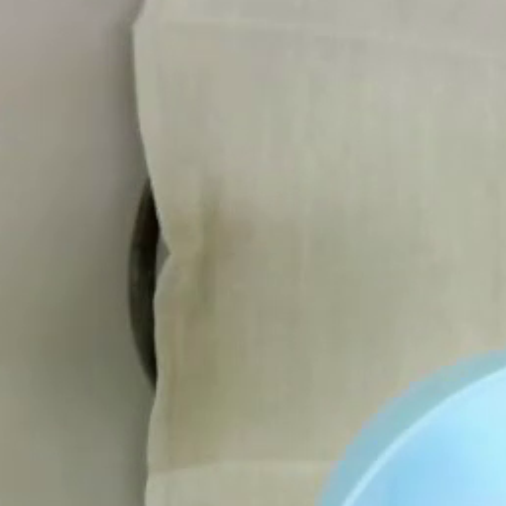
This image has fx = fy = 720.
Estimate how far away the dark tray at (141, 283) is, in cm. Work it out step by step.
Physical span ≈ 8.3 cm
Edges: (142, 368), (145, 182)
Span in pixels = √((145 - 142)² + (368 - 182)²) = 186 px
Distance from the camera = focal length · physical span / span in pixels = 720 · 8.3 / 186 = 32.1 cm
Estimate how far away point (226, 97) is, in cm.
31.1
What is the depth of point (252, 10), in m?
0.30
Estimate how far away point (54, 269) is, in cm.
33.7
